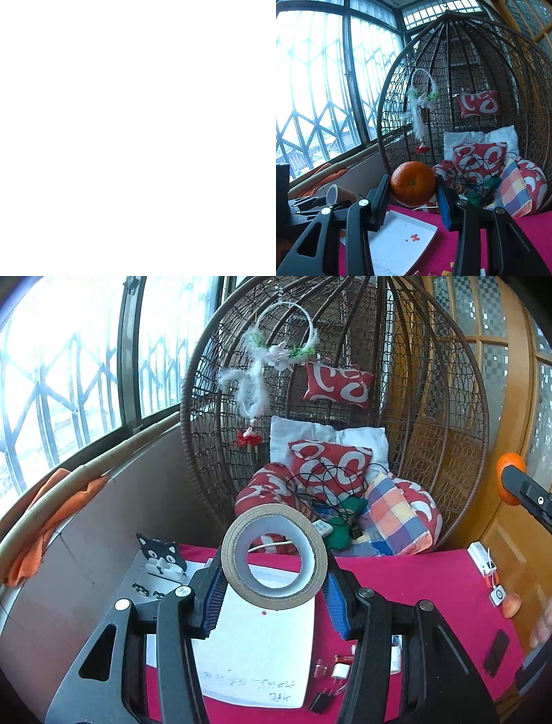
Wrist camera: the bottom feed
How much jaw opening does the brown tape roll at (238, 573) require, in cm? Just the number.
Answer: 4.7
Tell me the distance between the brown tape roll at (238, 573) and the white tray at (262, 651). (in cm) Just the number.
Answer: 36.0
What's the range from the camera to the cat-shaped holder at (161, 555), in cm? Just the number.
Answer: 42.7
